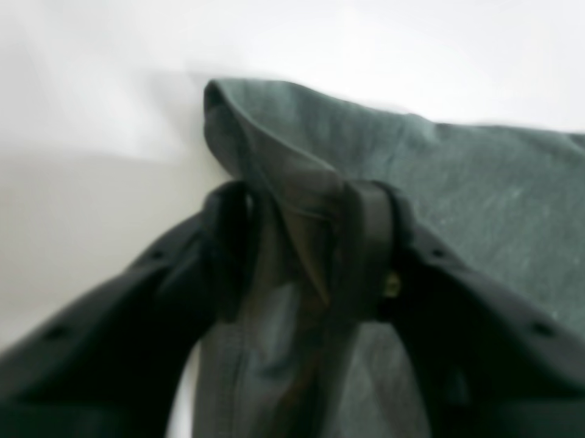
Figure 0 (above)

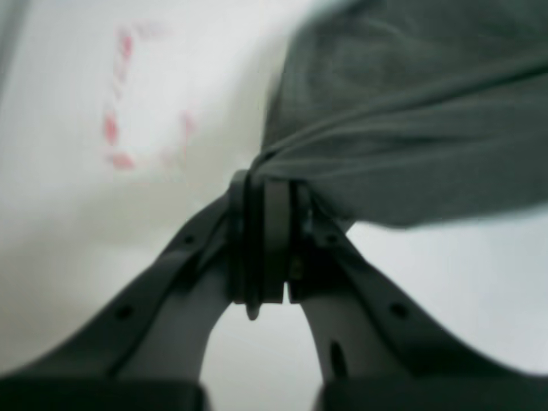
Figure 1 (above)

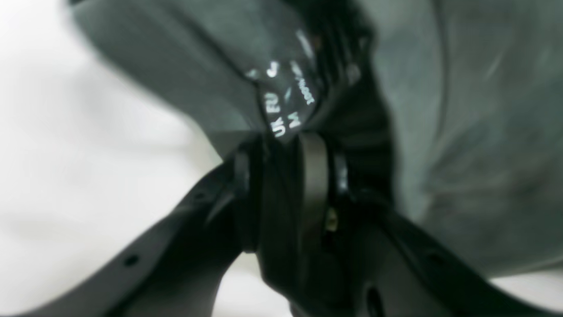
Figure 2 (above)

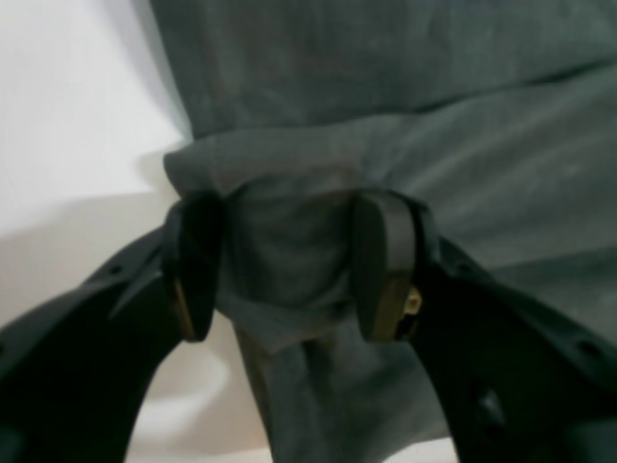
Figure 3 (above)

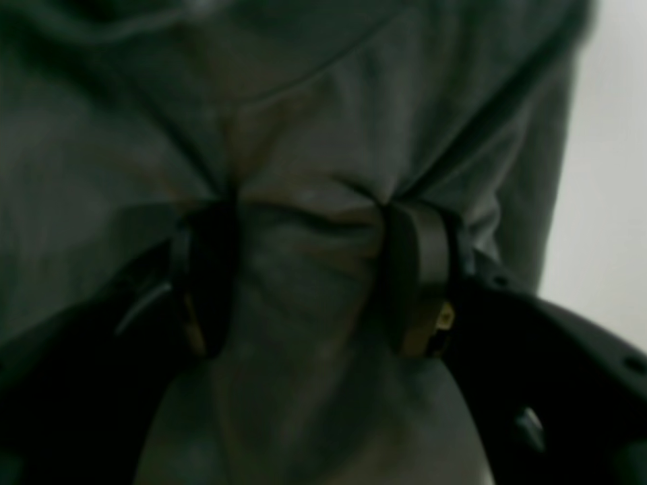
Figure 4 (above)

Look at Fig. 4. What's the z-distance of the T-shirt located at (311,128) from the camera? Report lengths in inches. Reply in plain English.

It's roughly 4.2 inches from the lens.

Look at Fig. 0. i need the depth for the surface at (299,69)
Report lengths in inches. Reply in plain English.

That's 5.0 inches.

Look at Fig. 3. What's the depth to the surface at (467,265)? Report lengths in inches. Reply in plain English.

Roughly 3.2 inches from the viewpoint.

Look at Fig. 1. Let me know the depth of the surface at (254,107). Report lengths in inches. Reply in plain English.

I'd say 10.3 inches.

